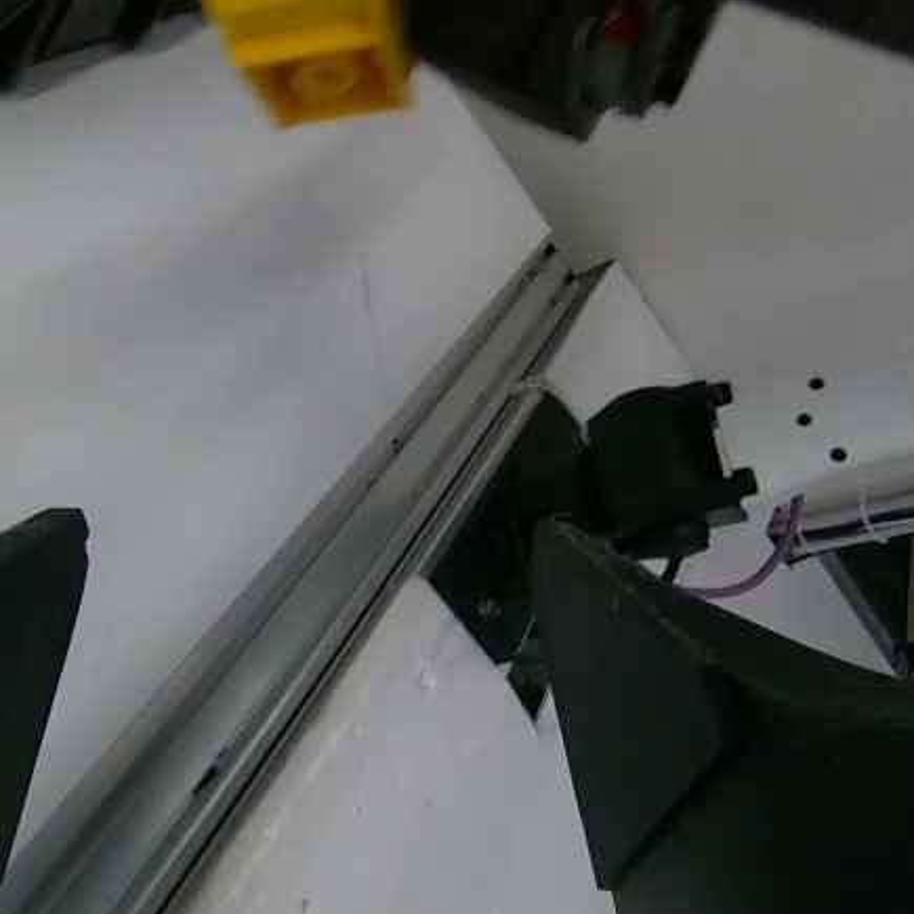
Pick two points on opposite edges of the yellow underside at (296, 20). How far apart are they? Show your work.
True size ~ 3.4 cm
Opposite edges: (219, 33), (397, 5)
Size in the image = sqrt((397 - 219)**2 + (33 - 5)**2) = 180 px
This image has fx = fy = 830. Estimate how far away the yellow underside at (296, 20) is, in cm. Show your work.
Distance from the camera = focal length * true size / size in the image = 830 * 3.4 / 180 = 15.7 cm
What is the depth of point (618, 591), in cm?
10.5
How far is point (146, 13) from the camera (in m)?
0.426
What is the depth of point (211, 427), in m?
0.413
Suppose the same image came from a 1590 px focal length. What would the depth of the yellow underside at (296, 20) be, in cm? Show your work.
Distance from the camera = focal length * true size / size in the image = 1590 * 3.4 / 180 = 30.0 cm
